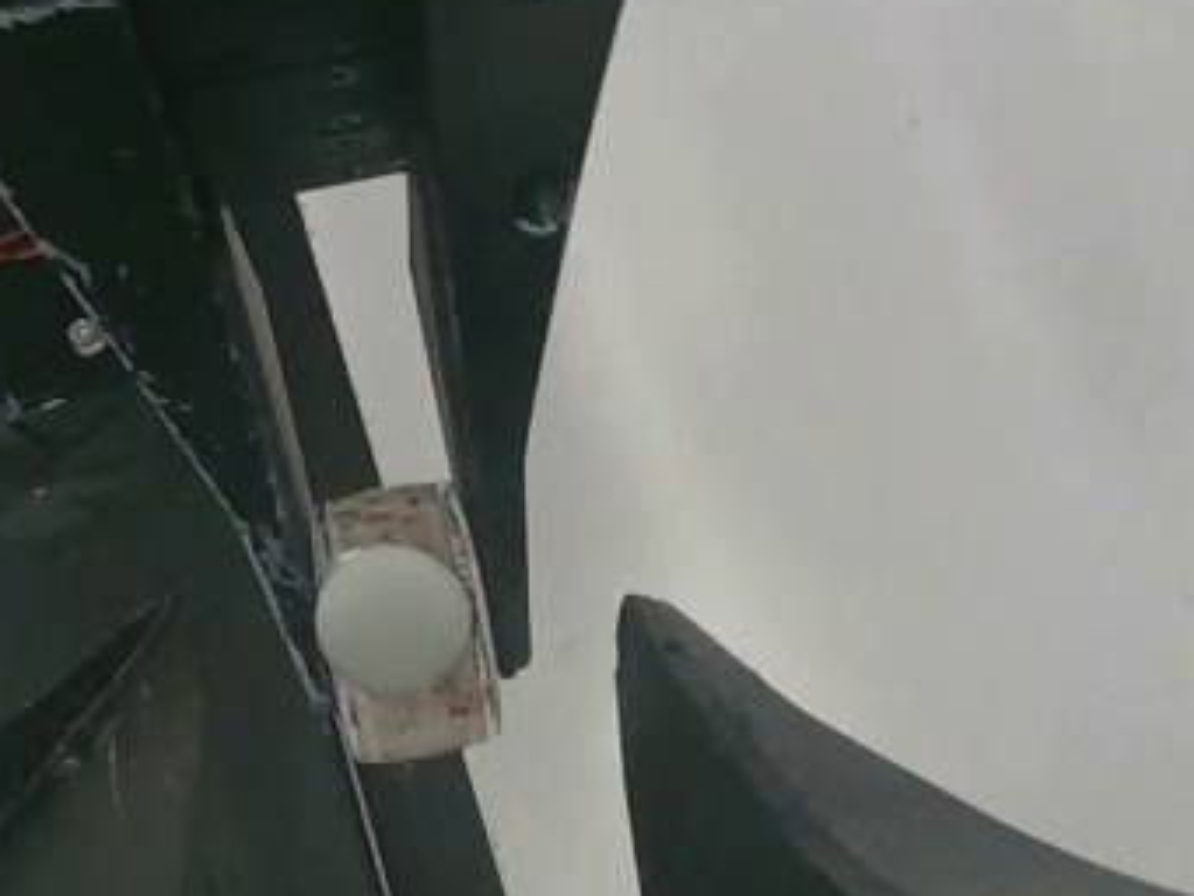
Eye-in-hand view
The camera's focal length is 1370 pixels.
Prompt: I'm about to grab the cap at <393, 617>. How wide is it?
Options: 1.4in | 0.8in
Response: 0.8in

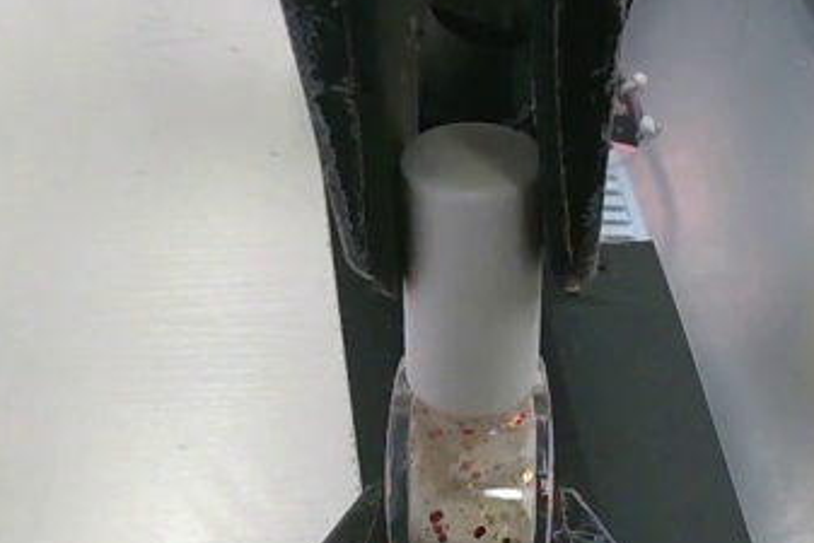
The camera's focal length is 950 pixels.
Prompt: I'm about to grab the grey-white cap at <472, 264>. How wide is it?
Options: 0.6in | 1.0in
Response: 0.6in

